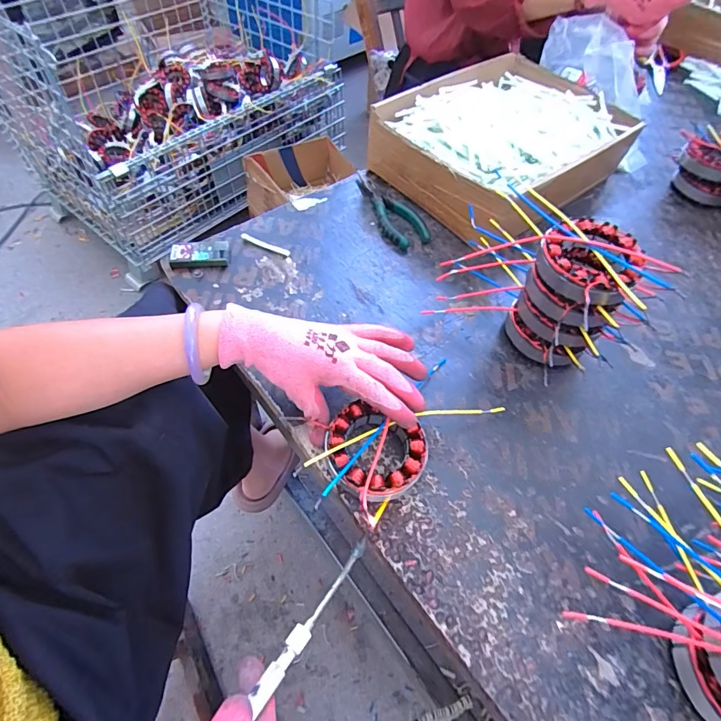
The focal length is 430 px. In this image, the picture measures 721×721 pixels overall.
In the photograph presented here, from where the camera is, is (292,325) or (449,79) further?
(449,79)

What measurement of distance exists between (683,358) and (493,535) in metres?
0.32

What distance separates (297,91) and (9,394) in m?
1.18

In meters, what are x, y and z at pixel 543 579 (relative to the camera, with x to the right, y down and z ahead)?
(0.146, 0.175, 0.355)

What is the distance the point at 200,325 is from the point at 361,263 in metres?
0.24

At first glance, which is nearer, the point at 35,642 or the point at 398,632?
the point at 35,642

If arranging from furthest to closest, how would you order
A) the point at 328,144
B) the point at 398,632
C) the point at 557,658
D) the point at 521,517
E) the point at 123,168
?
the point at 328,144 > the point at 123,168 > the point at 398,632 > the point at 521,517 > the point at 557,658

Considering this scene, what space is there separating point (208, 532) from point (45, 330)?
0.67 meters

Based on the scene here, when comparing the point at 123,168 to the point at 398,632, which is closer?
the point at 398,632

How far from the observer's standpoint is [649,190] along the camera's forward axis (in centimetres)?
66.3

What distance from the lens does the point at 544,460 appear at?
1.351 feet

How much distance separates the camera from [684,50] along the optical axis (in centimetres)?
88.6

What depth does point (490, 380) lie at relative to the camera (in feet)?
1.49

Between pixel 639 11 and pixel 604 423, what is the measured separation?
59.7 centimetres

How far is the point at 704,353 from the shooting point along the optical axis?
1.637 feet

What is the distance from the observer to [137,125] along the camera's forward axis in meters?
1.17

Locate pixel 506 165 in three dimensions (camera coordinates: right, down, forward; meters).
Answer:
(0.179, -0.240, 0.527)

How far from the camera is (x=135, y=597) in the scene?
1.307 feet

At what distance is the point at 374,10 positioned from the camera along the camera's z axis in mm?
1017

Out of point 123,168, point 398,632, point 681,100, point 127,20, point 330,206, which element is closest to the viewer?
point 330,206

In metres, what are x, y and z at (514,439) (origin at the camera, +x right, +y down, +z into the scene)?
(0.148, 0.075, 0.421)

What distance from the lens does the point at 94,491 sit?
0.37m

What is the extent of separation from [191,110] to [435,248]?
903mm
